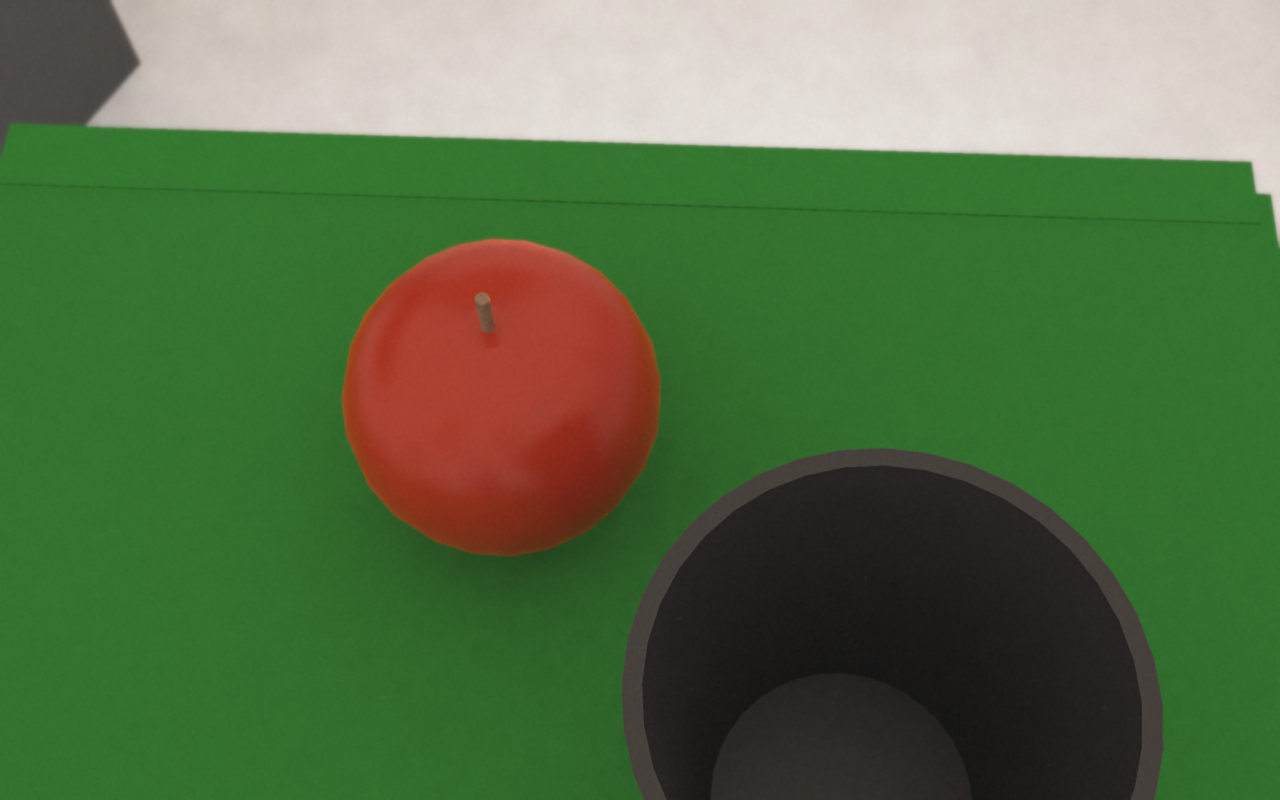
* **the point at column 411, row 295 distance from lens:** 0.290 meters.
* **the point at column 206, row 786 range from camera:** 0.304 meters.
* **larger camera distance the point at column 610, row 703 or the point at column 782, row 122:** The point at column 782, row 122.
